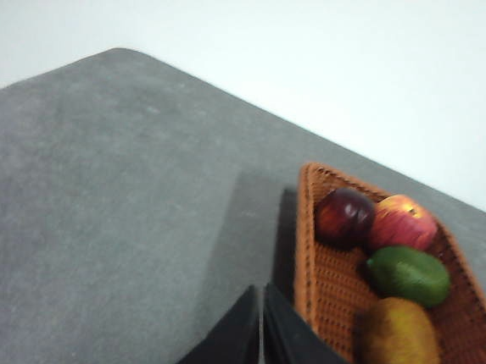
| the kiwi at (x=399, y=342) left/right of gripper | right |
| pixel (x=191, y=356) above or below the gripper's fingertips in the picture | below |
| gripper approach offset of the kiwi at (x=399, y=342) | 12 cm |
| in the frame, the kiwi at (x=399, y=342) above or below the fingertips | below |
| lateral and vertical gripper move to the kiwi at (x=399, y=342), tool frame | right 10 cm and down 12 cm |
